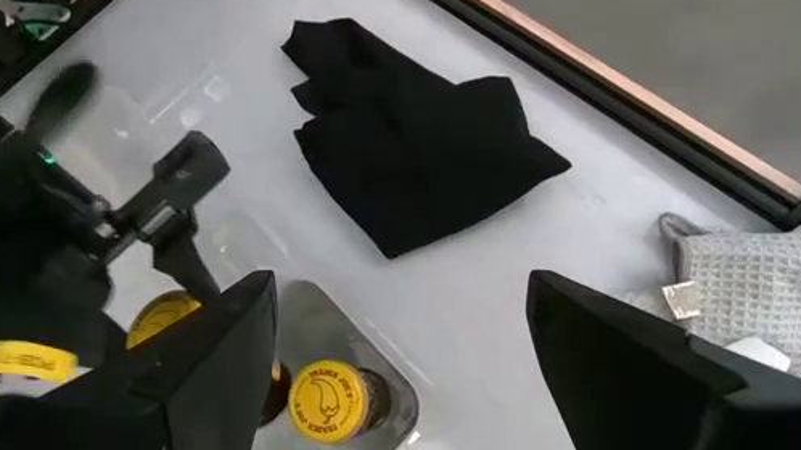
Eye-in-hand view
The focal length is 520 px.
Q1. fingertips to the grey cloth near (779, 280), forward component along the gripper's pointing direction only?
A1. roughly 9.1 inches

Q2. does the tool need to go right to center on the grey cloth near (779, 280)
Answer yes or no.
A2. yes

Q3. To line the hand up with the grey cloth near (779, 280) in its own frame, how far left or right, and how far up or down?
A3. right by 11.4 inches, down by 4.9 inches

